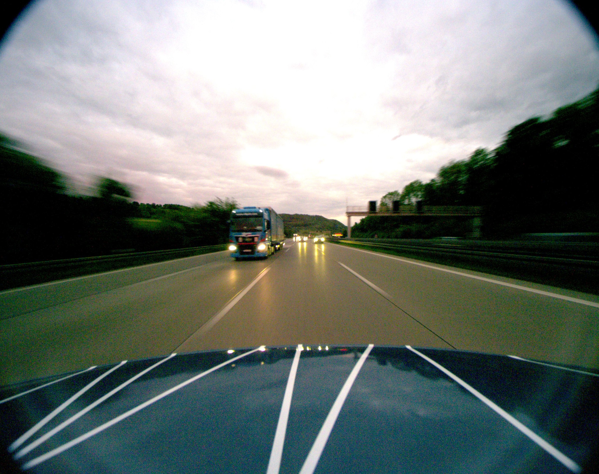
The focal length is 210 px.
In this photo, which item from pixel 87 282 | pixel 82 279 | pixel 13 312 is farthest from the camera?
pixel 82 279

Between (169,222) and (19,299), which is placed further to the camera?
(169,222)

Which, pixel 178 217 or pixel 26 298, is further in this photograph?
pixel 178 217

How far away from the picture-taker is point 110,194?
15653 mm

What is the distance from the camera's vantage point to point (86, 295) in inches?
257

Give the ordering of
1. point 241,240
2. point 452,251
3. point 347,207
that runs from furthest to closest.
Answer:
1. point 347,207
2. point 241,240
3. point 452,251

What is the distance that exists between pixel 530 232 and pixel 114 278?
4672cm

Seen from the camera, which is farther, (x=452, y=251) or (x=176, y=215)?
(x=176, y=215)

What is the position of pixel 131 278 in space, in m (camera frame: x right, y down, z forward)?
(-7.49, 1.70, 9.30)

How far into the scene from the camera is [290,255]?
18129 mm

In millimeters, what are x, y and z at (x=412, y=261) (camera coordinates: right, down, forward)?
(6512, 1284, 12279)

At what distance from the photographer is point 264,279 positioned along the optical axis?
27.4 ft

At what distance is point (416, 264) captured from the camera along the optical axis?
11203 millimetres

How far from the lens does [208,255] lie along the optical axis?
2081 centimetres

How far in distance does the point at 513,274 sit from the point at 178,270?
14556mm

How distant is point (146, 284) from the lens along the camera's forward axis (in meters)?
8.06

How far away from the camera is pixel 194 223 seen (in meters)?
27.5

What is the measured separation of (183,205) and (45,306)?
25.8 meters

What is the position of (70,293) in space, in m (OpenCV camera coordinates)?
(-7.50, 1.75, 6.86)

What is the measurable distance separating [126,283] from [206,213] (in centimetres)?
2789

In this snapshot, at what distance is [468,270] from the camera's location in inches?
344

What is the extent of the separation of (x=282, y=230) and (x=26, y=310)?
71.2 feet

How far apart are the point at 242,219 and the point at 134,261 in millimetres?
7033
